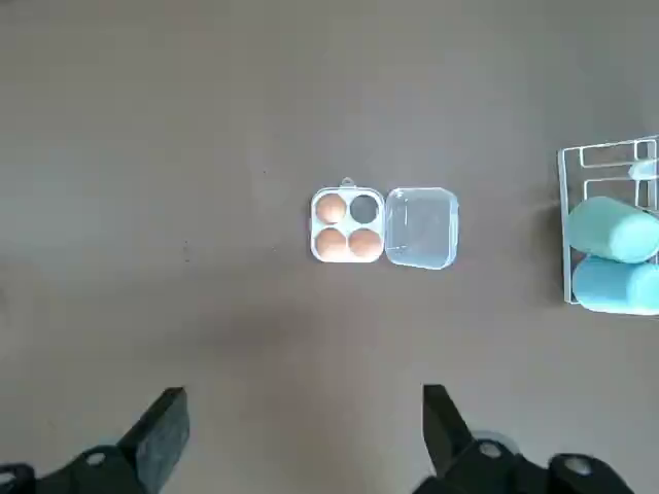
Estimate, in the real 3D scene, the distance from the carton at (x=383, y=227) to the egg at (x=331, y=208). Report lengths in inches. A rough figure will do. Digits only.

3

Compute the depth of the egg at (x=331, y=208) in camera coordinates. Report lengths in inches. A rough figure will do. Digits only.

21

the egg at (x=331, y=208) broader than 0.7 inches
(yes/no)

Yes.

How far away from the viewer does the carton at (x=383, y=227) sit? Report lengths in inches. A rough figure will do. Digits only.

22

